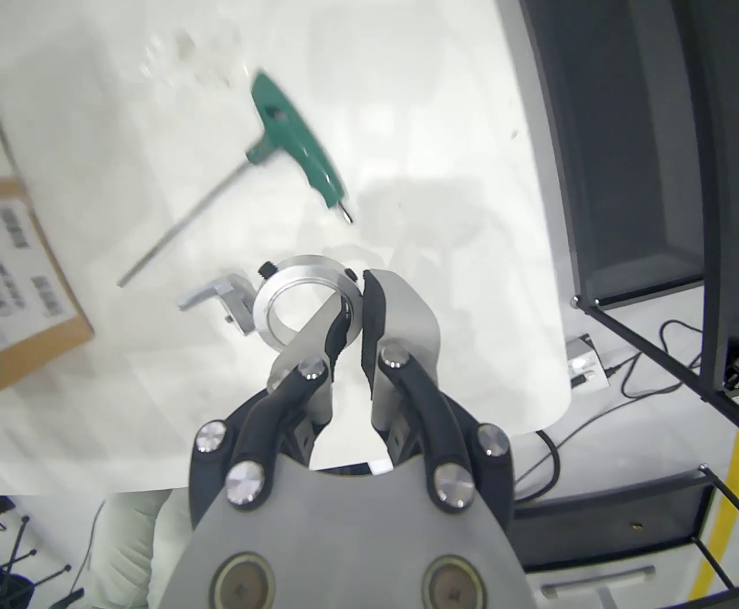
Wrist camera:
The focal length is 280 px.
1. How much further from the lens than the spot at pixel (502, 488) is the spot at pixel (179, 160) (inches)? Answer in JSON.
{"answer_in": 4.2}
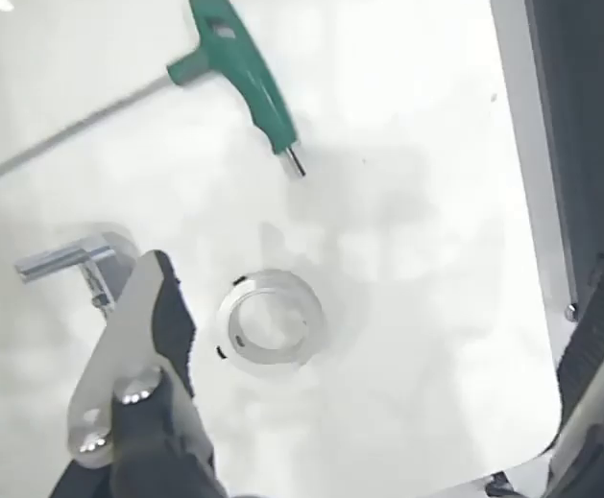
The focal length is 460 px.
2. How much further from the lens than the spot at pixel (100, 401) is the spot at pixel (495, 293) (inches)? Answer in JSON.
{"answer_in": 5.4}
